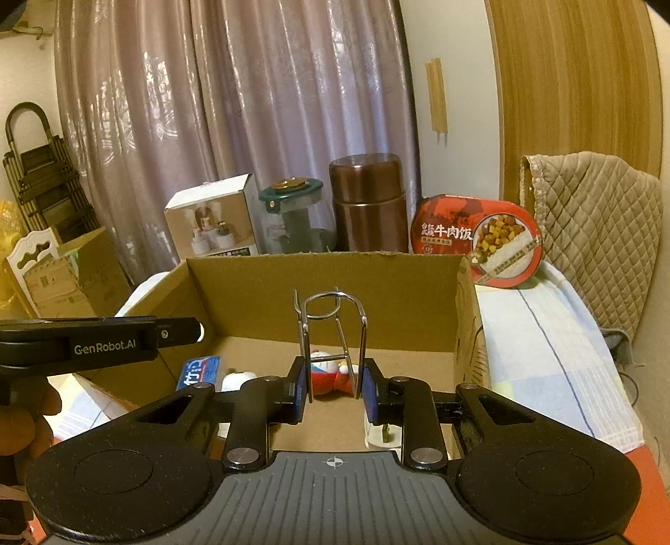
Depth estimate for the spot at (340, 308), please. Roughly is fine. Relative to the camera, the spot at (340, 308) sits at a depth of 34 centimeters.
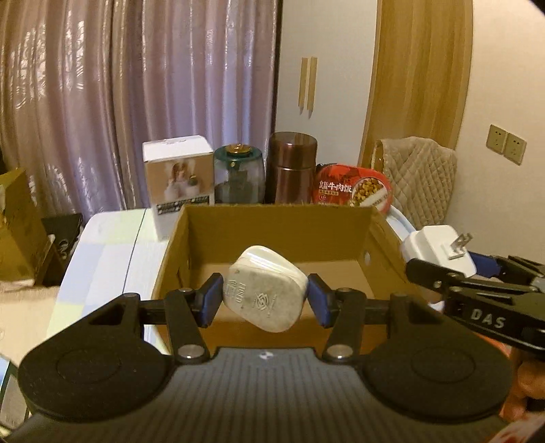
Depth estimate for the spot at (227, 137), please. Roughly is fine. Relative to the camera, the spot at (227, 137) sits at a depth of 134 centimeters.
